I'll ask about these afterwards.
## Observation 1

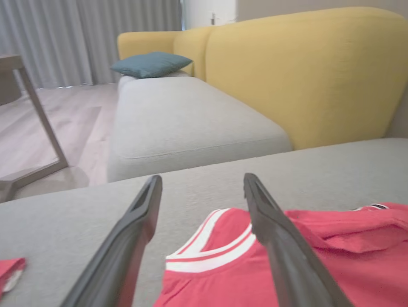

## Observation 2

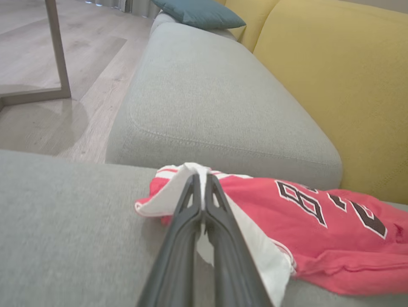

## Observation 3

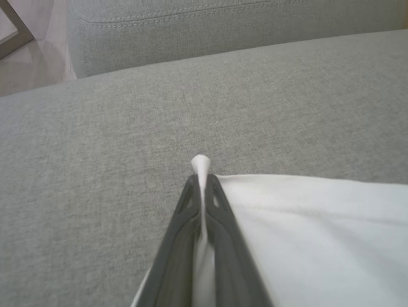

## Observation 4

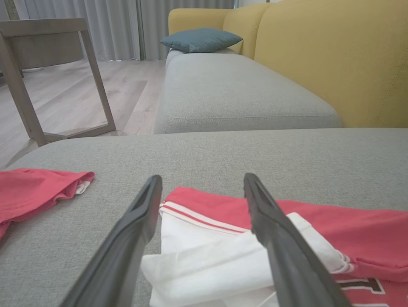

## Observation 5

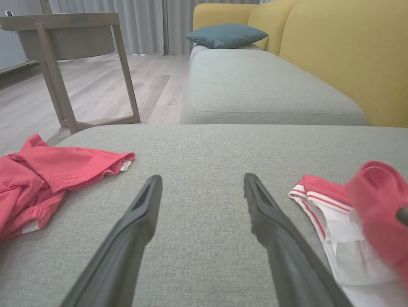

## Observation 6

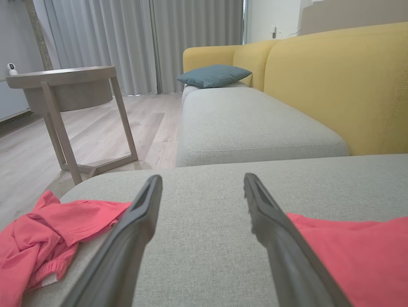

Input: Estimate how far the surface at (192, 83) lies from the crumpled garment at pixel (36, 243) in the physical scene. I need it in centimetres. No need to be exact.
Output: 168
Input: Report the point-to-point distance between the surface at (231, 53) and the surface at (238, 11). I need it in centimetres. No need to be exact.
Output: 116
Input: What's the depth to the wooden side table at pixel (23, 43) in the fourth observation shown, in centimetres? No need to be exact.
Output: 70
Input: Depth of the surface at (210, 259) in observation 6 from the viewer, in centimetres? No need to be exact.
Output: 25
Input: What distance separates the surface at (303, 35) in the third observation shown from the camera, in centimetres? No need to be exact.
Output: 31
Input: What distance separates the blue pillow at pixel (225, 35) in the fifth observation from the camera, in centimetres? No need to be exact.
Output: 156
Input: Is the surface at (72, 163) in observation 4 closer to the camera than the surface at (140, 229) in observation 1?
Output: No.
